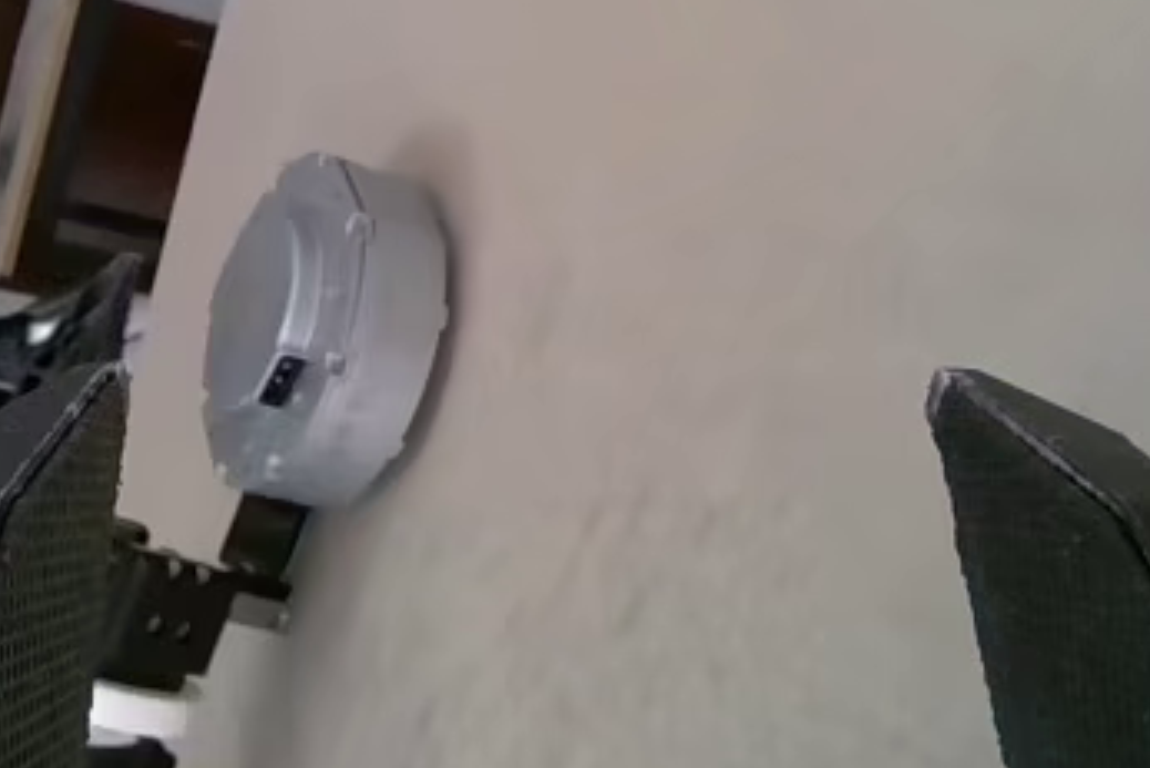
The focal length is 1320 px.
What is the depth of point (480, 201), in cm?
33.0
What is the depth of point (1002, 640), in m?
0.09
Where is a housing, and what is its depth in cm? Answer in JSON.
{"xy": [324, 327], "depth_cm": 33.3}
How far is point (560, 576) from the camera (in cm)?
25.5
